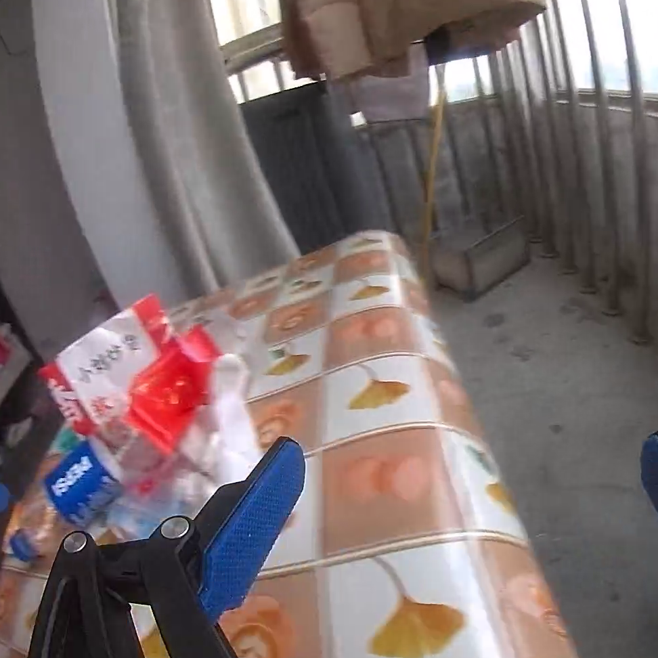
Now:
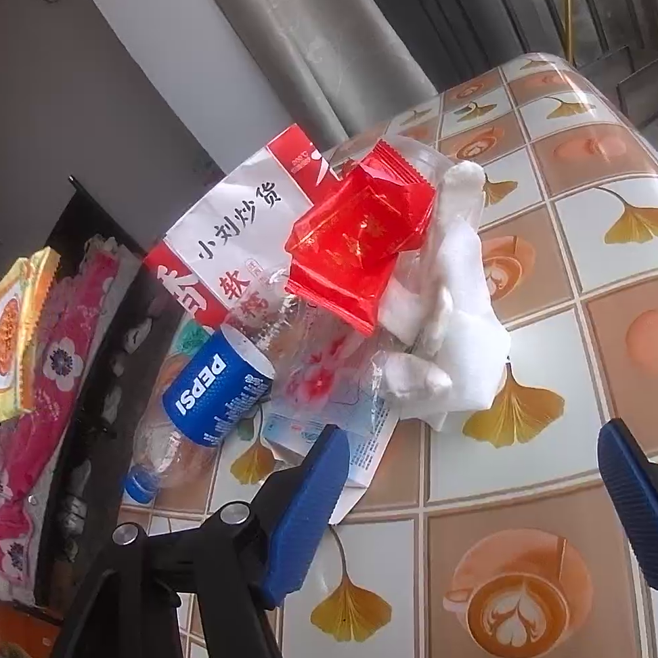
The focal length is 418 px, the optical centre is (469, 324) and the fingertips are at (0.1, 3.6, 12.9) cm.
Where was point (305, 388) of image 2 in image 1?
[138, 488]
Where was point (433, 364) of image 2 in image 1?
[210, 481]
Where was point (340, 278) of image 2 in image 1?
[159, 417]
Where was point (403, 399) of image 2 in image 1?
[191, 502]
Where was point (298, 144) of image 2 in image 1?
[153, 309]
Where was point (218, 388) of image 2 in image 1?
[83, 482]
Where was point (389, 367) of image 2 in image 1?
[187, 481]
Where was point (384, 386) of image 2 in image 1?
[183, 493]
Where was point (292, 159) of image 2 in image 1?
[148, 320]
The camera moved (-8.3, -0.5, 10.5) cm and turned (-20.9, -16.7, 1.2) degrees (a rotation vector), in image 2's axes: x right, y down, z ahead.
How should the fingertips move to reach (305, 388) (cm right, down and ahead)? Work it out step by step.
Match in image 1: (138, 488)
Lens distortion: too large to triangulate
Estimated depth ≈ 21.6 cm
Right of the camera ≈ -9.1 cm
Down from the camera ≈ 3.5 cm
From the fingertips = (right, down, depth) − fingertips = (-9.1, 3.5, 21.6) − (0.1, 3.6, 12.9) = (-9.2, -0.1, 8.7) cm
Between the fingers? no
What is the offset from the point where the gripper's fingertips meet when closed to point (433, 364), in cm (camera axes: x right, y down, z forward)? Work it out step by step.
Match in image 1: (210, 481)
Lens distortion: too large to triangulate
Estimated depth ≈ 19.1 cm
Right of the camera = (x − centre x) × depth ÷ focal length = (433 − 469) × 19.1 ÷ 418 = -1.6 cm
Down from the camera = (y − centre y) × depth ÷ focal length = (364 − 324) × 19.1 ÷ 418 = 1.8 cm
From the fingertips = (right, down, depth) − fingertips = (-1.6, 1.8, 19.1) − (0.1, 3.6, 12.9) = (-1.7, -1.8, 6.2) cm
Between the fingers? no
